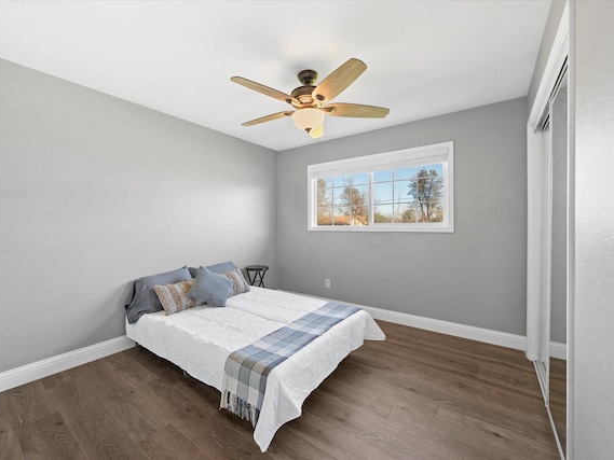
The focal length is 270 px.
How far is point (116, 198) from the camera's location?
273 centimetres

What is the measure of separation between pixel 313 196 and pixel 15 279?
3.54 m

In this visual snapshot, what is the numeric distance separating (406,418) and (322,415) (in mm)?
569

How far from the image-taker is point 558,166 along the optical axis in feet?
5.98

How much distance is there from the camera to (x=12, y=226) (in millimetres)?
2100

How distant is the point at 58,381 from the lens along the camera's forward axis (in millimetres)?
2190

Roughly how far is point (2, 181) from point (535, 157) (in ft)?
14.9

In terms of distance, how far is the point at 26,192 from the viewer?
2.17 m

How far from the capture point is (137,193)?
2894 mm

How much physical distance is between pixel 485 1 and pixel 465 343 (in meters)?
3.01

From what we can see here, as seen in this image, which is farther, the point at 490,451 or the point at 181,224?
the point at 181,224

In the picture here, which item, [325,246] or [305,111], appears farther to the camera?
[325,246]

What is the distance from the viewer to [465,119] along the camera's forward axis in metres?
3.16

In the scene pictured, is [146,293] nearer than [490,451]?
No

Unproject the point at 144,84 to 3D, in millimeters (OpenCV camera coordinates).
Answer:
(-1530, -1362, 2482)

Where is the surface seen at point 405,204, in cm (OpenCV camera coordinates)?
(128, -34, 367)

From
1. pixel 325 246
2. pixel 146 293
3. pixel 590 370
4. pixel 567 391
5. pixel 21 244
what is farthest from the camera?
pixel 325 246

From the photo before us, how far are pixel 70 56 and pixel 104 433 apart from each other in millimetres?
2730

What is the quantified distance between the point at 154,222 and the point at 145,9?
2.06m

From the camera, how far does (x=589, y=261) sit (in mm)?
950

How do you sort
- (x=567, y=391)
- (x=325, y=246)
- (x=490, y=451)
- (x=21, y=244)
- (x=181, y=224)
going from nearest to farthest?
(x=567, y=391)
(x=490, y=451)
(x=21, y=244)
(x=181, y=224)
(x=325, y=246)

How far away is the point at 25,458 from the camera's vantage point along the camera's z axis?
4.90ft

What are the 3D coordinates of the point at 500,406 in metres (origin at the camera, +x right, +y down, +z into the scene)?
(1.37, 1.27, 2.02)
